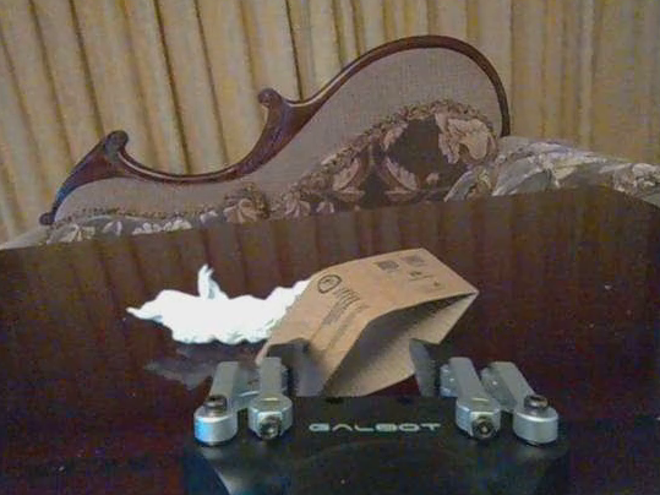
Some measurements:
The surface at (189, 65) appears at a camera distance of 209 centimetres.
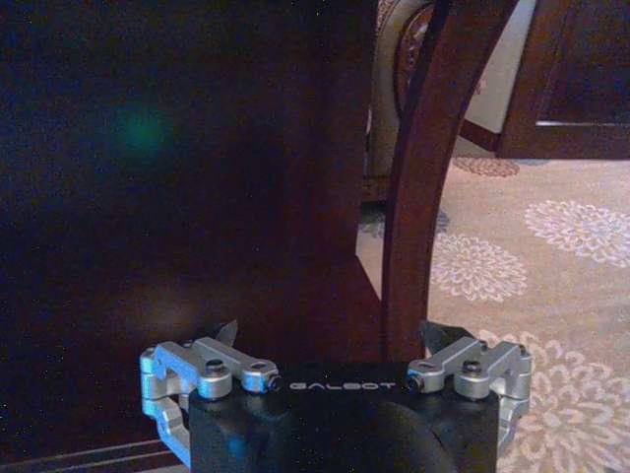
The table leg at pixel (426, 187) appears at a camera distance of 51 centimetres.
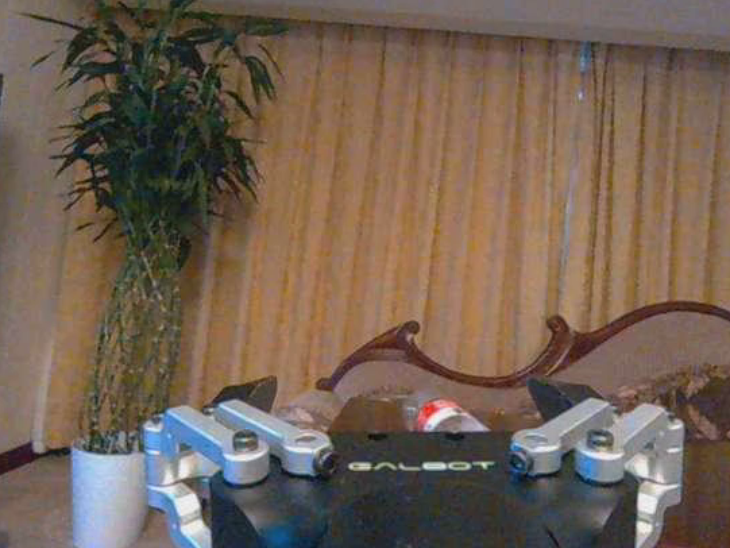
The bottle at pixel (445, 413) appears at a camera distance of 61 centimetres.
